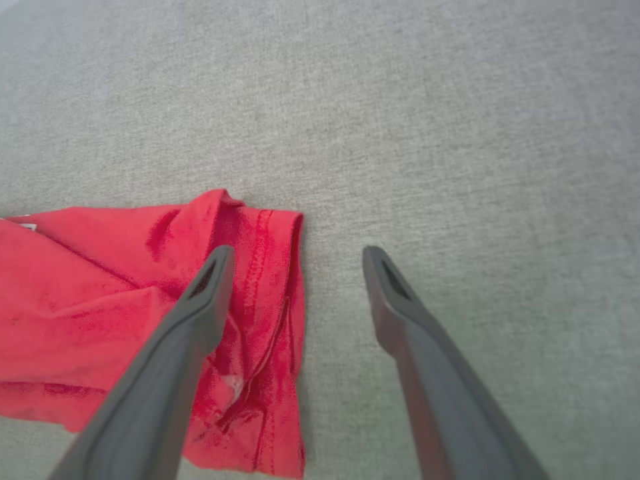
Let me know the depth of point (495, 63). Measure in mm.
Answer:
roughly 148 mm
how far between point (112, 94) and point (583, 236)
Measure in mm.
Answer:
roughly 266 mm
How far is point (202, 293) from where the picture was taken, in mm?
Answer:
roughly 82 mm
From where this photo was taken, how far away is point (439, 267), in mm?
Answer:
roughly 135 mm
